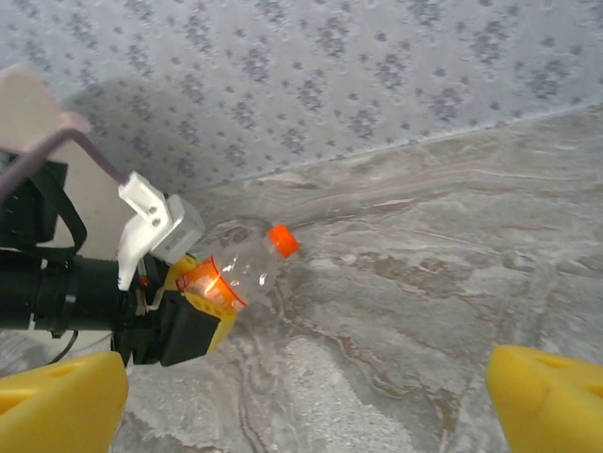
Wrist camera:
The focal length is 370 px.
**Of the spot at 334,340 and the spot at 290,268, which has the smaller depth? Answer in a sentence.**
The spot at 334,340 sits closer.

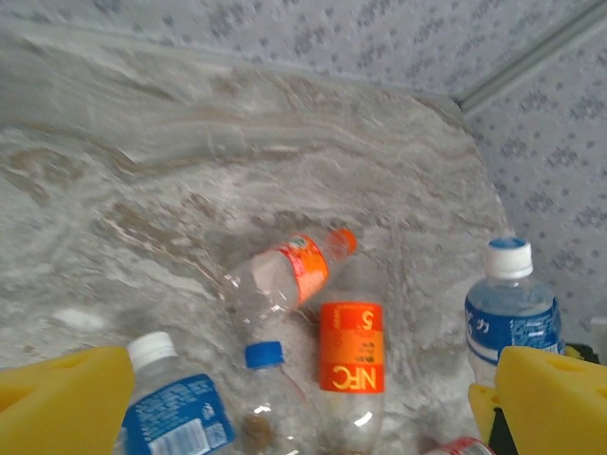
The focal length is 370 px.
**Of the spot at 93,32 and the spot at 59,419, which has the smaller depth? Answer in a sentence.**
The spot at 59,419 sits closer.

